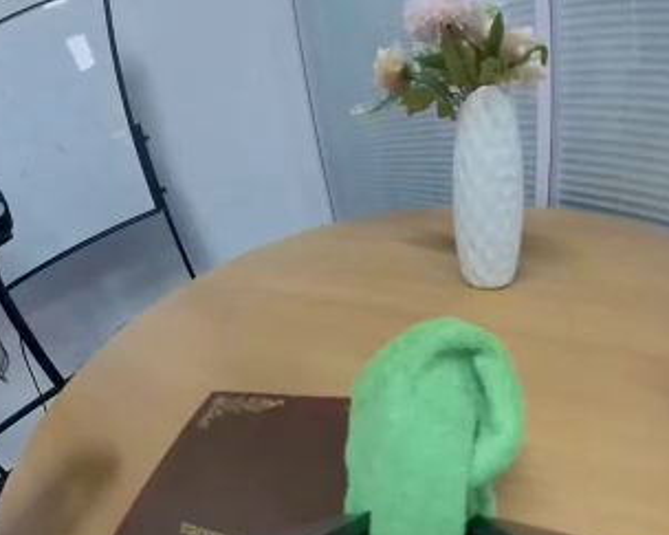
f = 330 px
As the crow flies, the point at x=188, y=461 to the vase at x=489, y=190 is 31.8 cm.
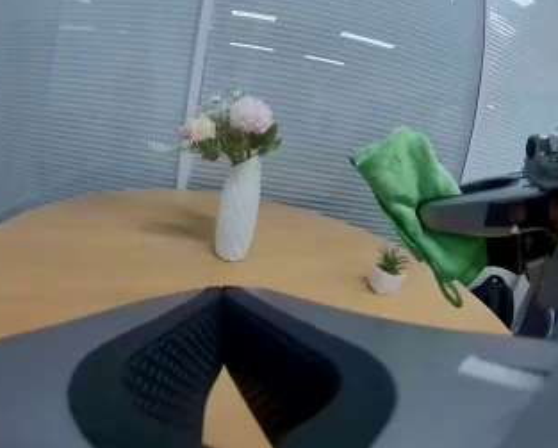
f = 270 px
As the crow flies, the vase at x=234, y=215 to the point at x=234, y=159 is 9.7 cm.
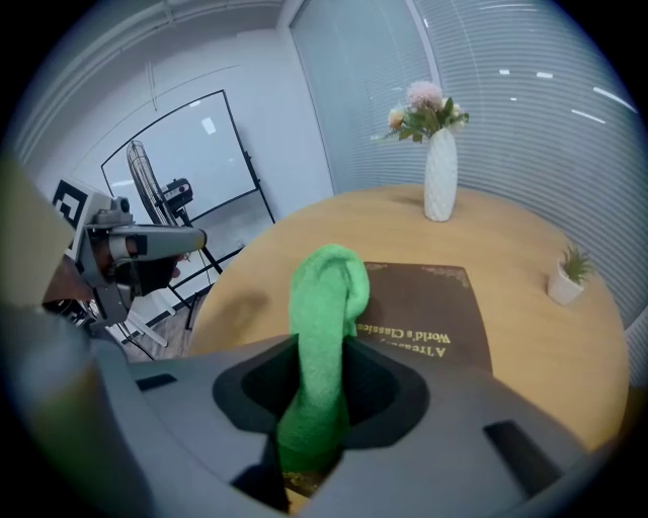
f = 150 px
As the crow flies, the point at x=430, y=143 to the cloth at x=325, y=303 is 36.8 cm.
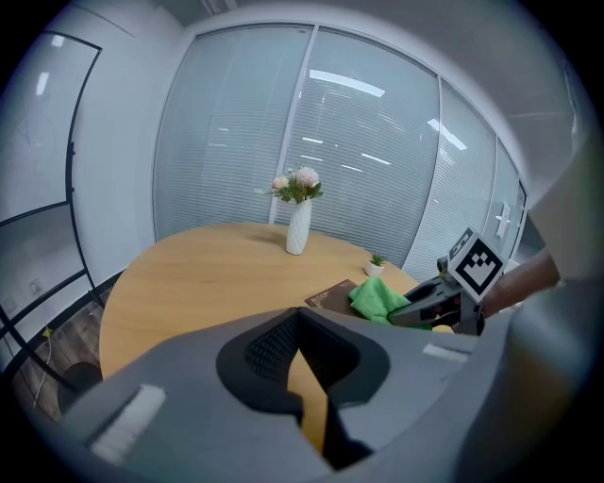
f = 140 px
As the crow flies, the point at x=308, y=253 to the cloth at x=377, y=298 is 35.7 cm.
